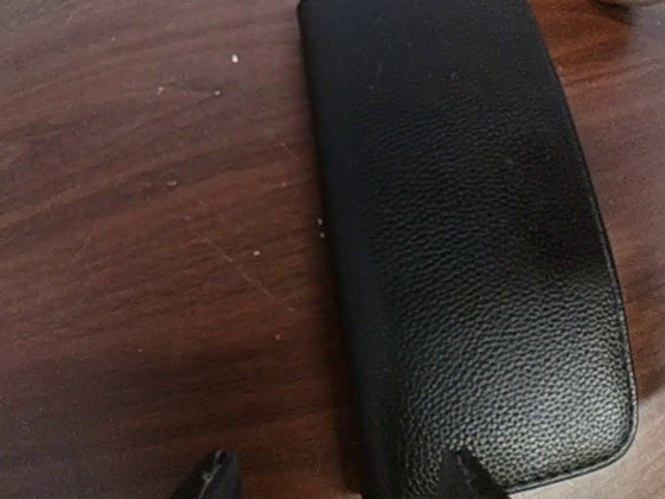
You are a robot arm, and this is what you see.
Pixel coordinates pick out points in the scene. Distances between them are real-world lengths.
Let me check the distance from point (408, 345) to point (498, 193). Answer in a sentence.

My estimate is 6.2 centimetres.

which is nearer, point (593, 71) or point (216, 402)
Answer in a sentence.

I'd say point (216, 402).

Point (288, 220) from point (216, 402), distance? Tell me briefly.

Estimated: 7.9 centimetres.

